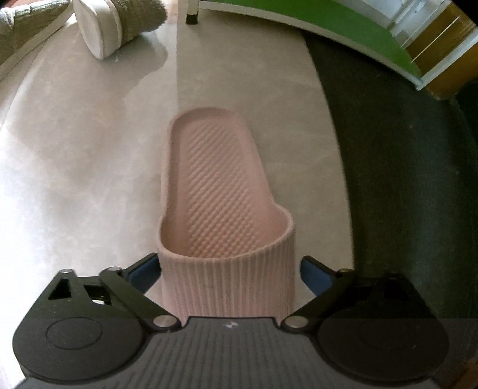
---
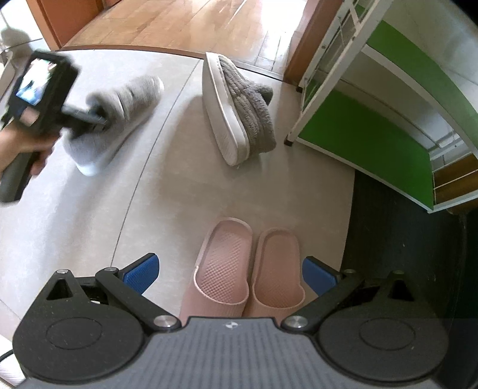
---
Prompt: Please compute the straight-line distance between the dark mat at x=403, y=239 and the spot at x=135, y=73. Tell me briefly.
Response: Looks like 82.8 cm.

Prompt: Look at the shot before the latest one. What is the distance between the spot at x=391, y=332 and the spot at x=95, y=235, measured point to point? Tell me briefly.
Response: Roughly 20.6 cm in a straight line.

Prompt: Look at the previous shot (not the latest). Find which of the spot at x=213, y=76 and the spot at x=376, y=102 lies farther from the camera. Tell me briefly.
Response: Farther: the spot at x=376, y=102

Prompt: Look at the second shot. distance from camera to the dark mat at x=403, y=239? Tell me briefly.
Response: 47.6 cm.

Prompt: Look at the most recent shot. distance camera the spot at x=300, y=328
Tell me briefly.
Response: 5.5 cm, roughly.

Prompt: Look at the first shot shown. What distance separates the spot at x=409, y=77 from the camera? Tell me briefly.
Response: Maybe 30.0 cm.

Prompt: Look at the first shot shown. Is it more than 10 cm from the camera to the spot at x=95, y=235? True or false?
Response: true

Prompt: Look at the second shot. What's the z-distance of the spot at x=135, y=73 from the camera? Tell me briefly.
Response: Maybe 45.7 cm.

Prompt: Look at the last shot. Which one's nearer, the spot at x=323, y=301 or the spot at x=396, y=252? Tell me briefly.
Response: Should be the spot at x=323, y=301.

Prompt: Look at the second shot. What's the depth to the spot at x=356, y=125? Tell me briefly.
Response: About 45.9 cm from the camera.

